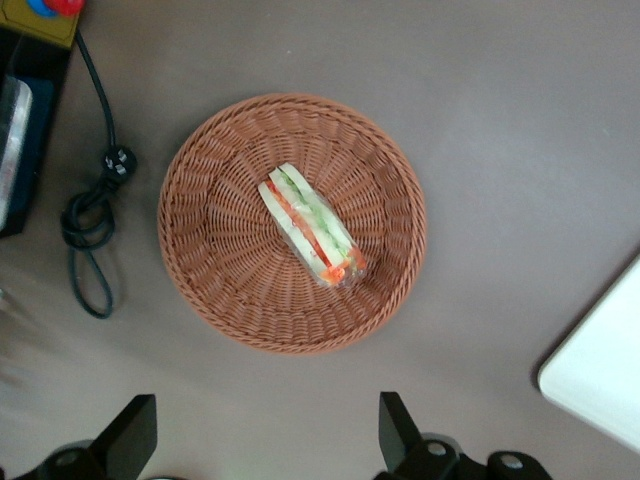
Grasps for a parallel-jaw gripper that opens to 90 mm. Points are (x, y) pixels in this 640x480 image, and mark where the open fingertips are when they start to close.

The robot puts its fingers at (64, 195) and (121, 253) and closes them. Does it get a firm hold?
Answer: Yes

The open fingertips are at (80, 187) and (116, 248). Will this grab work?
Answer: Yes

